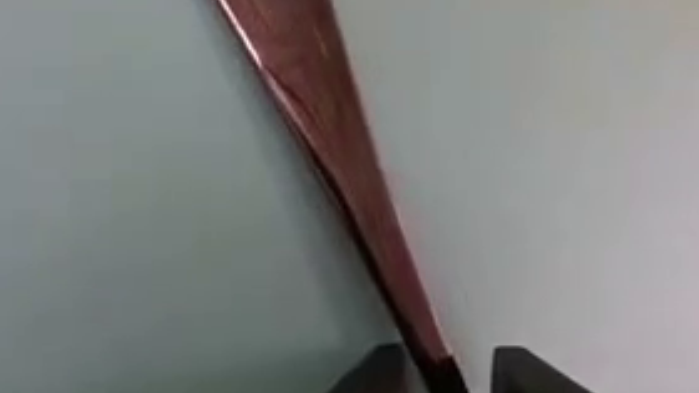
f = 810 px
**Give me the depth of pixel <600, 128>.**
approximately 0.104 meters

**What distance separates pixel <528, 8> from the camera?**
approximately 0.100 meters

**Between pixel <543, 73> and pixel <38, 140>, which is at greater depth?**
pixel <543, 73>

